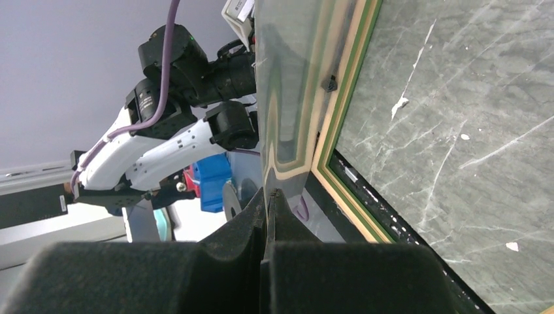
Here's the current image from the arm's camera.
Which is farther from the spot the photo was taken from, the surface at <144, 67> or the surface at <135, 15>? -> the surface at <135, 15>
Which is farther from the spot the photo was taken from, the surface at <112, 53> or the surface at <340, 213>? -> the surface at <112, 53>
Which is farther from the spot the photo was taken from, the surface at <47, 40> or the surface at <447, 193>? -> the surface at <47, 40>
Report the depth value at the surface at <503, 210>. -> 25.5 centimeters
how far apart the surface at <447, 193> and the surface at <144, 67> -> 36.3 centimeters
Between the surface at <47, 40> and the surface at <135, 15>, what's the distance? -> 18.1 centimeters
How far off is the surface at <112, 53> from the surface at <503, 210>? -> 76.2 centimeters
